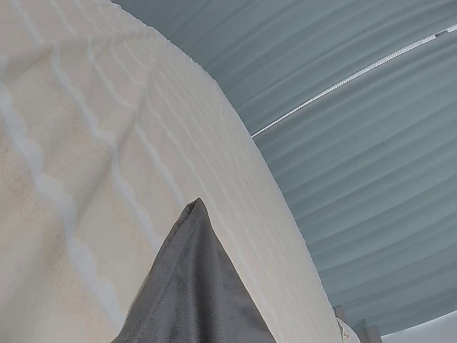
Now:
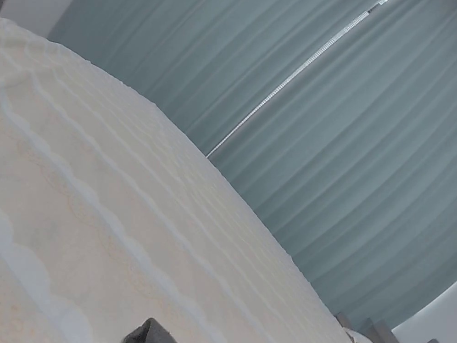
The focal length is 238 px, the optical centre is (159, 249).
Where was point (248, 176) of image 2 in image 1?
[282, 164]
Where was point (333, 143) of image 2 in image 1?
[368, 152]
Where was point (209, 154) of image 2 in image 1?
[253, 138]
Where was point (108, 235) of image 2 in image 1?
[199, 189]
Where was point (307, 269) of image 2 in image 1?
[318, 259]
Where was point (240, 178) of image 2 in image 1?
[275, 164]
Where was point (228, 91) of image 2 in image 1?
[283, 82]
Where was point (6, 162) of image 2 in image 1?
[162, 146]
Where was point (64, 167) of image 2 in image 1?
[180, 150]
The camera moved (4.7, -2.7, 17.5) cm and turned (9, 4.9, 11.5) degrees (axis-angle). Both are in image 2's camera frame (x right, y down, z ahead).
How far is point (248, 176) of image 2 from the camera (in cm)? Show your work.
Same point in image 1: (282, 164)
Lens distortion: too large to triangulate
Estimated depth ≈ 126.6 cm
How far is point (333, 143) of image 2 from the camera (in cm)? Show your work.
Same point in image 1: (368, 152)
Lens distortion: too large to triangulate
Estimated depth ≈ 104.2 cm
